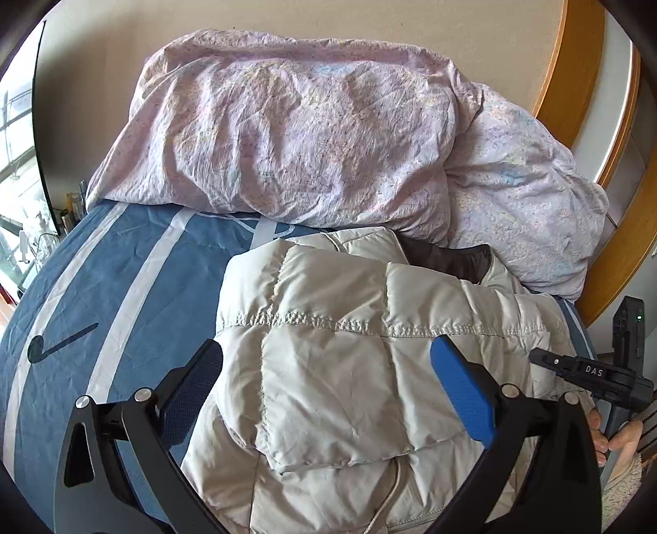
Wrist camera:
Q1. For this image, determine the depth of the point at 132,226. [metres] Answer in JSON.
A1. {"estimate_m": 0.288}

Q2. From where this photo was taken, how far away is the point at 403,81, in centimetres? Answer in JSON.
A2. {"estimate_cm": 29.0}

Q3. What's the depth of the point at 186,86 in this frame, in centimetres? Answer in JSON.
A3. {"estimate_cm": 26.6}

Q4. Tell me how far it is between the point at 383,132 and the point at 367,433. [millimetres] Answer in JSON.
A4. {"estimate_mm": 342}

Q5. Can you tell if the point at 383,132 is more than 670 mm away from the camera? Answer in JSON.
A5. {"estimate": false}

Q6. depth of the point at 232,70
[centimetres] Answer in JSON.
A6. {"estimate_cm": 27.7}

